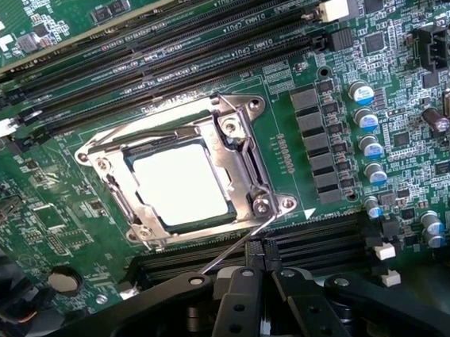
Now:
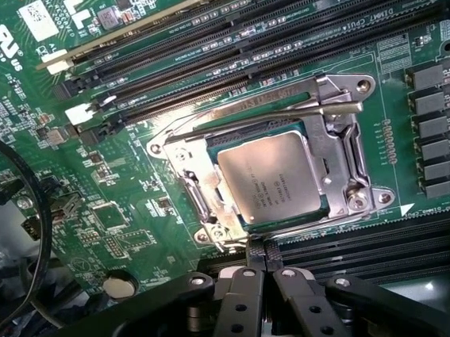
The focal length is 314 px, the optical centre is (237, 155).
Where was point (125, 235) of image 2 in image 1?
[64, 234]
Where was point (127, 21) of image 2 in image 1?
[45, 45]
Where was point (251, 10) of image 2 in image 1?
[151, 39]
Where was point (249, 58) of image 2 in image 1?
[154, 79]
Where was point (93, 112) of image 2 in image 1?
[17, 126]
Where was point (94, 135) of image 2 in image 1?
[18, 147]
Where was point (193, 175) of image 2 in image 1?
[115, 181]
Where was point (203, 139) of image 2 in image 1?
[120, 150]
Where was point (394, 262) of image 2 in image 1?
[303, 260]
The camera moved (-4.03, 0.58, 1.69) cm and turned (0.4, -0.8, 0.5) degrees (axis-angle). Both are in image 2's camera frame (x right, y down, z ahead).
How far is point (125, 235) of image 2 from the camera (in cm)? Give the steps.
Match in image 1: (64, 234)
Lens distortion: small
With the camera's turn undone = (64, 234) rotated by (-0.4, 0.8, -0.5) degrees = (70, 237)
Disparity in x = 70 - 125 = -55 px
Pixels from centre = 70 - 237 = -167 px
Depth = (focal length * move right - pixels from centre * move ahead) / disparity = (314 * (-4.03) - (-167) * 1.69) / (-55) = (-1265.42 - (-282.23)) / (-55) = -983.19 / (-55) = 17.9 cm
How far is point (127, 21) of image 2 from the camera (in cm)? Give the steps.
Match in image 1: (45, 45)
Lens distortion: small
With the camera's turn undone = (45, 45) rotated by (-0.4, 0.8, -0.5) degrees = (50, 50)
Disparity in x = 50 - 127 = -77 px
Pixels from centre = 50 - 237 = -187 px
Depth = (focal length * move right - pixels from centre * move ahead) / disparity = (314 * (-4.03) - (-187) * 1.69) / (-77) = (-1265.42 - (-316.03)) / (-77) = -949.39 / (-77) = 12.3 cm
